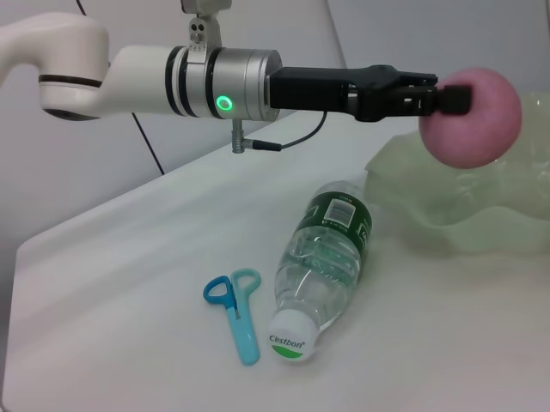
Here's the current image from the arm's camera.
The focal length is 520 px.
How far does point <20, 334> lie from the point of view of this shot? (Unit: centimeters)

Roughly 52.8cm.

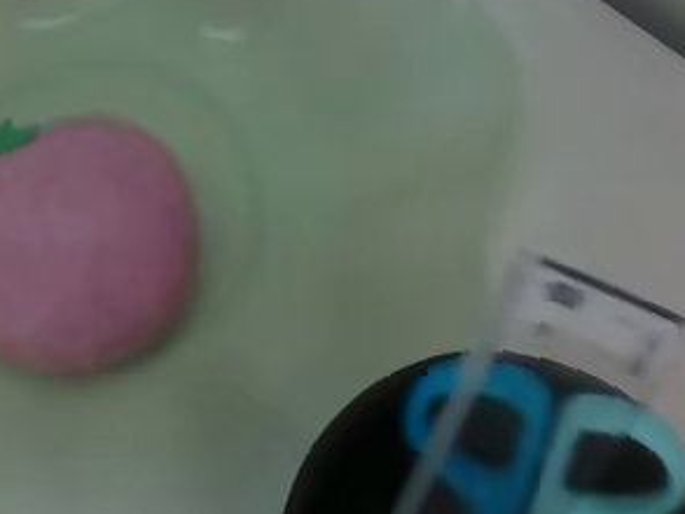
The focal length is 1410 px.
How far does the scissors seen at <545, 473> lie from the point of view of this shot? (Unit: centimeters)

Roughly 27.5cm.

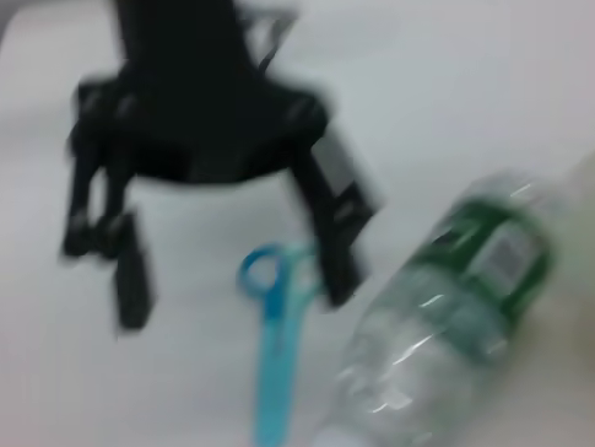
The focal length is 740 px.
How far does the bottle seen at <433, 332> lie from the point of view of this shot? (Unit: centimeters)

Roughly 31.5cm.

